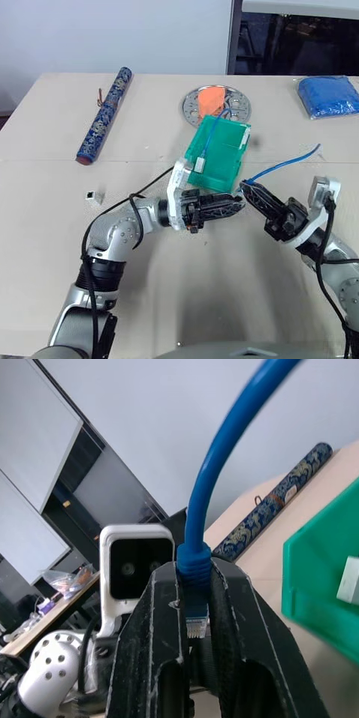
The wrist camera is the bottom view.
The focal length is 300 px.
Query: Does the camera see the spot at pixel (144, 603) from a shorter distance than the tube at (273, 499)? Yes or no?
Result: yes
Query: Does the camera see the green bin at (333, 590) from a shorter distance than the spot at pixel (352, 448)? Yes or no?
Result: yes
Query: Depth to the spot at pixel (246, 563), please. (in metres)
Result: 0.475 metres
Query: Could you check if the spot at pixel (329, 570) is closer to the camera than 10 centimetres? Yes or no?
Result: no
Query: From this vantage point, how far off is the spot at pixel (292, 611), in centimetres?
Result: 23.6 centimetres
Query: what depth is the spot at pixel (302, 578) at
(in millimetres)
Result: 244 millimetres
